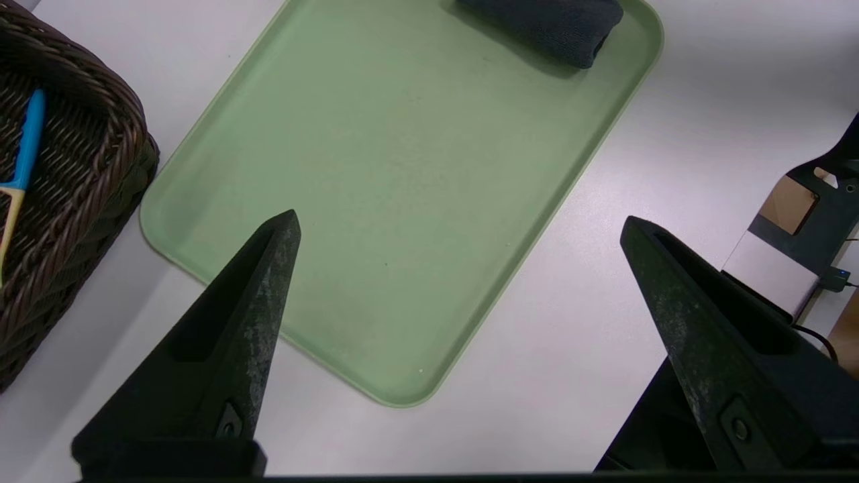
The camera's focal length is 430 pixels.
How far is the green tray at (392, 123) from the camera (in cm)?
34.6
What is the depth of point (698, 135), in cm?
35.5
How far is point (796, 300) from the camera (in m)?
0.455
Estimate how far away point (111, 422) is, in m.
0.064
